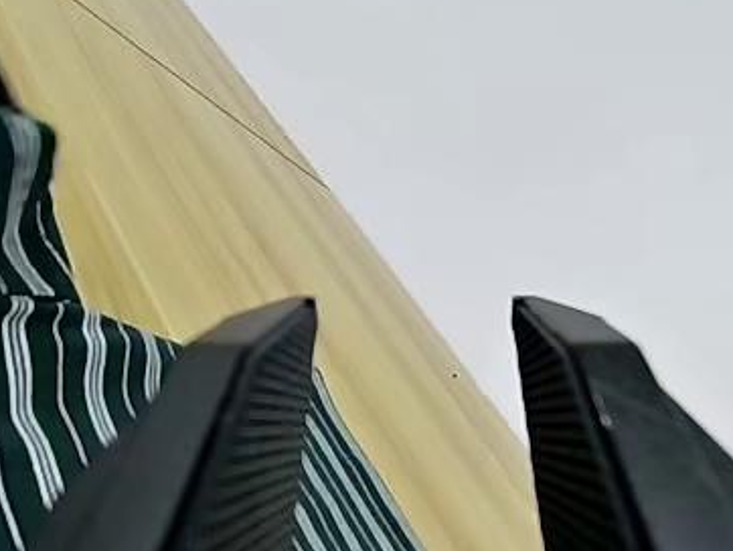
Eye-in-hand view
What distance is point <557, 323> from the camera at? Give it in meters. 0.082 m
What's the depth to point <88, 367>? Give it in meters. 0.264 m
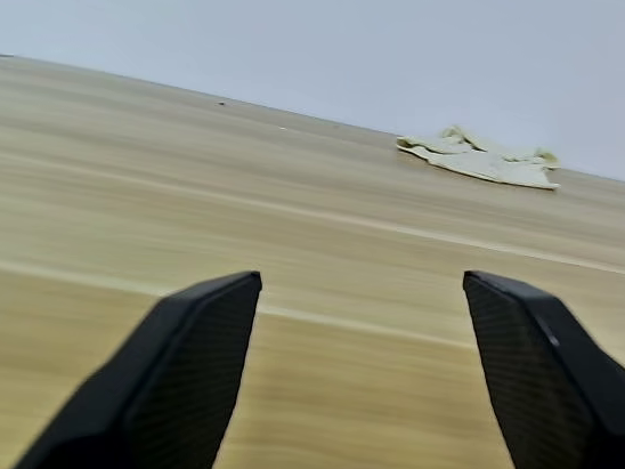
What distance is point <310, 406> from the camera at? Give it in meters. 0.113 m
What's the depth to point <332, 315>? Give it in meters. 0.160 m
